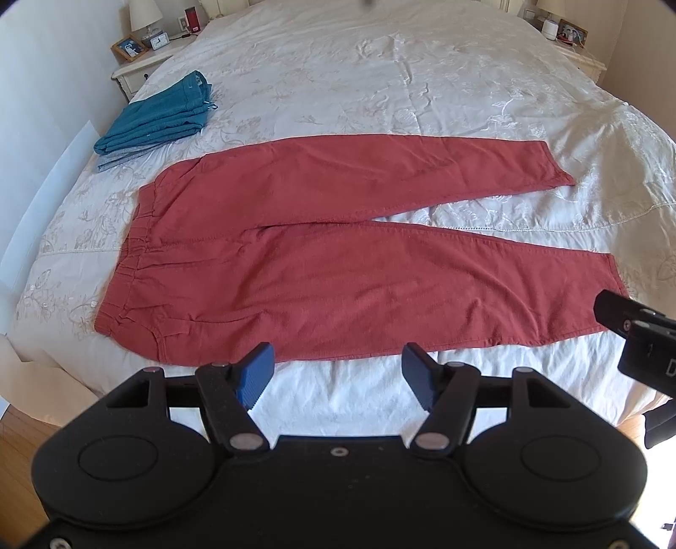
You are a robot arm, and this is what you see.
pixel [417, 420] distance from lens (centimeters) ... 33.5
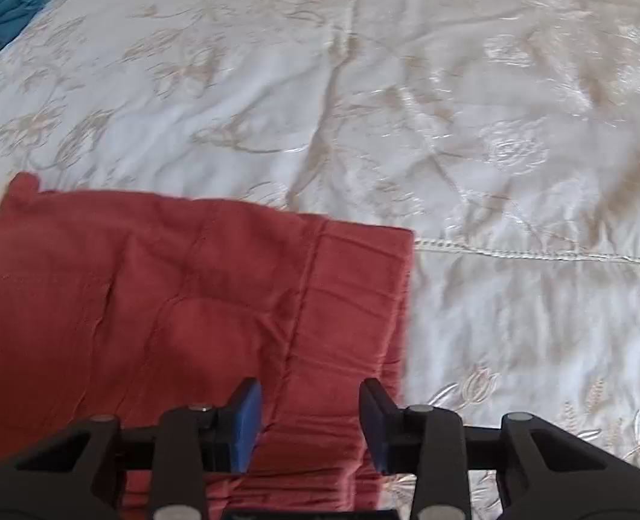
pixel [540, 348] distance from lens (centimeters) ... 20.9
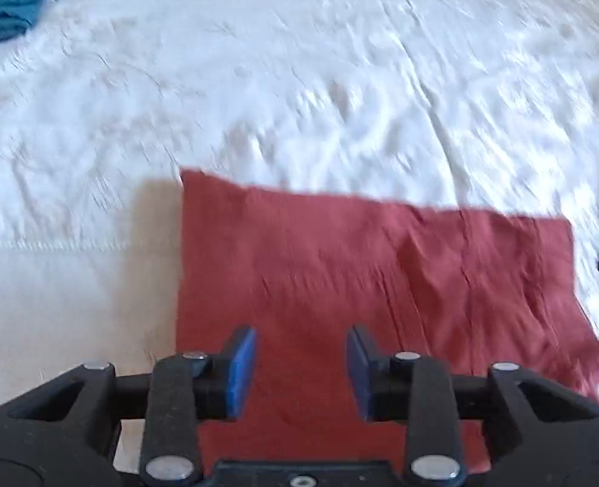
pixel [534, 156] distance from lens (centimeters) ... 45.4
